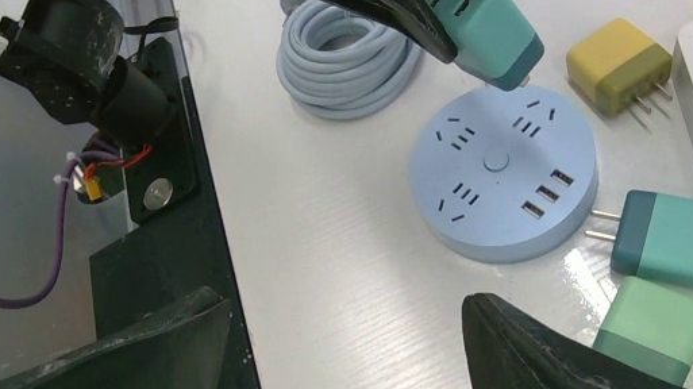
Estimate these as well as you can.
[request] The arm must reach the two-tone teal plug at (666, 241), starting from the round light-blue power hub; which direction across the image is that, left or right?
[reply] Right
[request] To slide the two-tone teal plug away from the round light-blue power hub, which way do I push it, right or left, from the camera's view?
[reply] Right
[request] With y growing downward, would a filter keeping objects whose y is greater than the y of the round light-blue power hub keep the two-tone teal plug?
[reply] Yes
